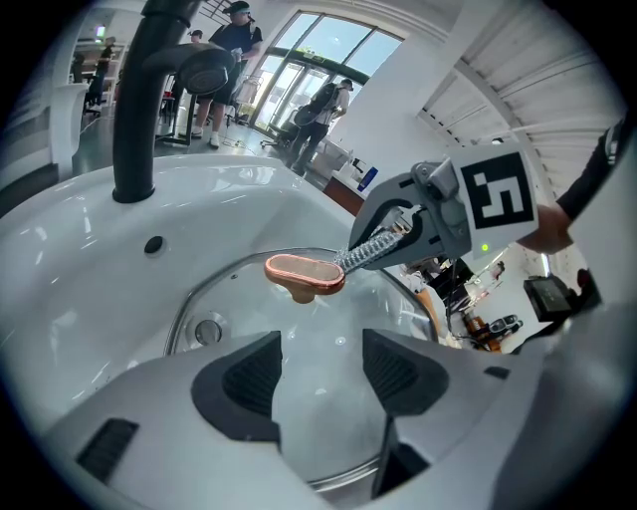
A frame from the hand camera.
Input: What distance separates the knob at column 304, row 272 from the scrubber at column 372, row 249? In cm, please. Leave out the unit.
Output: 7.4
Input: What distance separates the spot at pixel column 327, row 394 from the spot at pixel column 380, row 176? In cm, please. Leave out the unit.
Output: 375.5
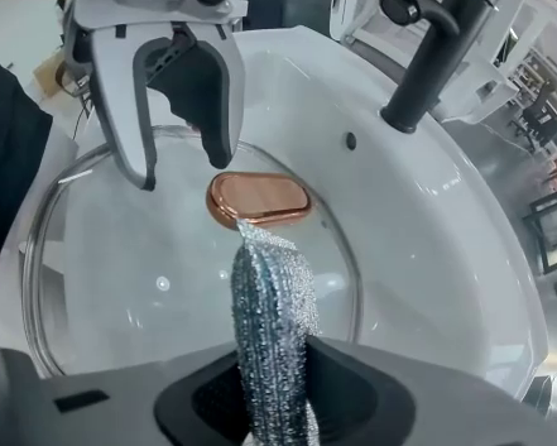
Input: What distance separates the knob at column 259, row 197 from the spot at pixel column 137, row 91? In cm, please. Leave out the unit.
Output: 9.9
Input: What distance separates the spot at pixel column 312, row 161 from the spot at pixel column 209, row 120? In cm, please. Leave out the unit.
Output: 16.5
